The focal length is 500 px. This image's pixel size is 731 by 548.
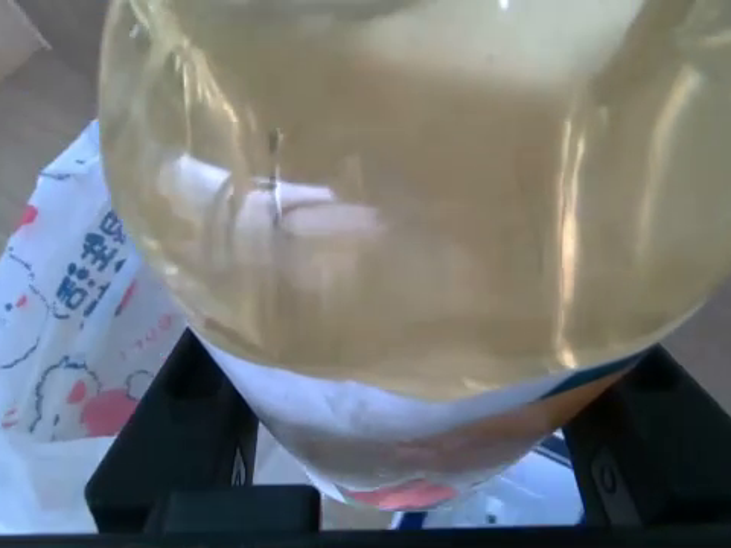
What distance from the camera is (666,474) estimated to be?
66mm

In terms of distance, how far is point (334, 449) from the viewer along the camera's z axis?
8.0 centimetres

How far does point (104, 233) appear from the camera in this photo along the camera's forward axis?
361 millimetres

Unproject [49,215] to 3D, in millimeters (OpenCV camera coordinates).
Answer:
(-207, -38, 319)

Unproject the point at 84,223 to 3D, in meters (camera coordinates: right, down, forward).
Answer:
(-0.198, -0.036, 0.345)

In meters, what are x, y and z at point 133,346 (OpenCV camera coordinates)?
(-0.165, 0.051, 0.350)

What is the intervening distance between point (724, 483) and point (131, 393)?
13.69 inches

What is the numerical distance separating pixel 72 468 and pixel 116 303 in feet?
0.39

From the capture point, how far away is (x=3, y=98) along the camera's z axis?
20.90 inches

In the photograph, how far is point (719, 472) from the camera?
67 millimetres

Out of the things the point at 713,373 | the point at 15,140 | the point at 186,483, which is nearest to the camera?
the point at 186,483

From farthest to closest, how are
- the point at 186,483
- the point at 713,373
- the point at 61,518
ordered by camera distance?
1. the point at 713,373
2. the point at 61,518
3. the point at 186,483

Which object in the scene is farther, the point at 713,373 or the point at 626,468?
the point at 713,373

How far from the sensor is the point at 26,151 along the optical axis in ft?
1.59

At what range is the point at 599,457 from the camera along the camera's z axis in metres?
0.08

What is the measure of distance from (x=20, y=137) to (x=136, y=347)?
305mm

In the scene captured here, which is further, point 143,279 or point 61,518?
point 143,279

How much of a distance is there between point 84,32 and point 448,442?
2.184ft

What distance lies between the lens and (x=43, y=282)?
304mm

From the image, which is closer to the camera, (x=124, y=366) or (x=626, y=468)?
(x=626, y=468)

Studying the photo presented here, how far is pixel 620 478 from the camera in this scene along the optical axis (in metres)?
0.08
